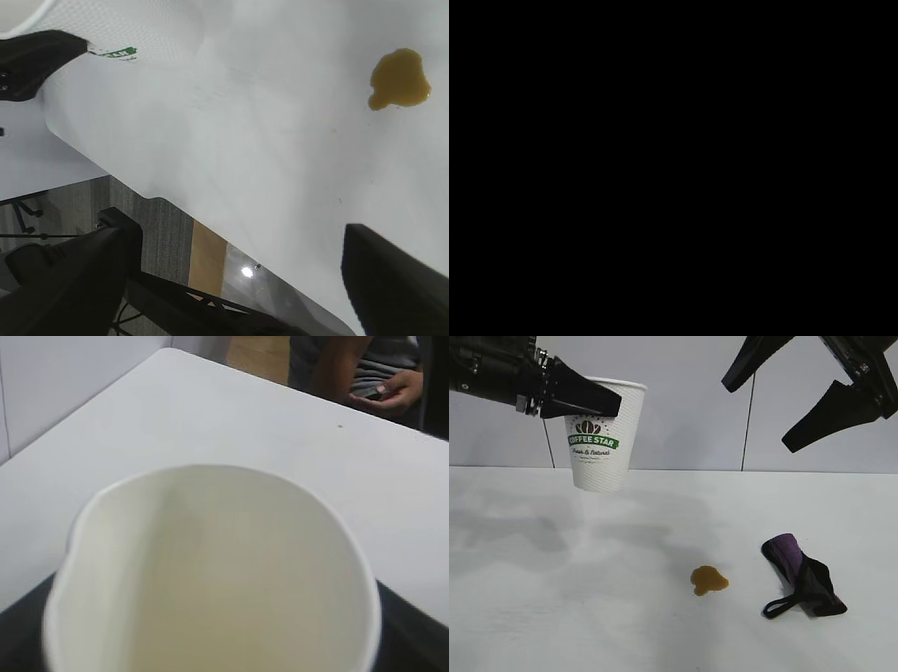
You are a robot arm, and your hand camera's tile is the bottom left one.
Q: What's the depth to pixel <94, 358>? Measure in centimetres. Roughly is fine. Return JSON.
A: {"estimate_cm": 52}
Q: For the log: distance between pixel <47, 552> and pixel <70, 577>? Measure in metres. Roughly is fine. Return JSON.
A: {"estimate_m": 0.29}
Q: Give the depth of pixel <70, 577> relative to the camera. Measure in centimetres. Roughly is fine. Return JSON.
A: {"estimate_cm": 10}
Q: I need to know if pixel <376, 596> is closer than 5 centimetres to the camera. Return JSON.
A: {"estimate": false}
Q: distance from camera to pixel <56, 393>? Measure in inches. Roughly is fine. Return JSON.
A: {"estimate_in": 19}
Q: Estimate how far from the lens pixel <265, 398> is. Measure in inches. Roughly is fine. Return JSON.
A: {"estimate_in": 25}
